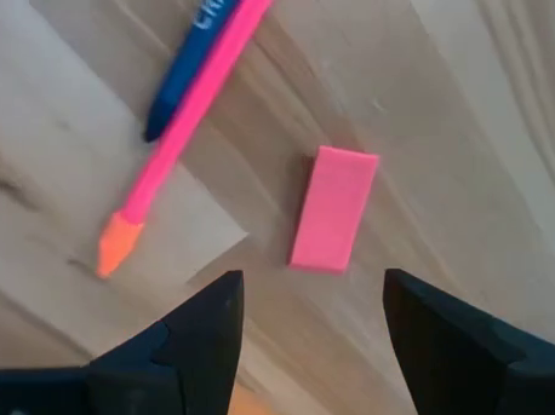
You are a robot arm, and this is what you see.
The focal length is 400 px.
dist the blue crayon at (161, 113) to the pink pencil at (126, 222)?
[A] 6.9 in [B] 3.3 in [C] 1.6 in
[C] 1.6 in
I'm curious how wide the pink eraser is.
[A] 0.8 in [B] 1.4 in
[A] 0.8 in
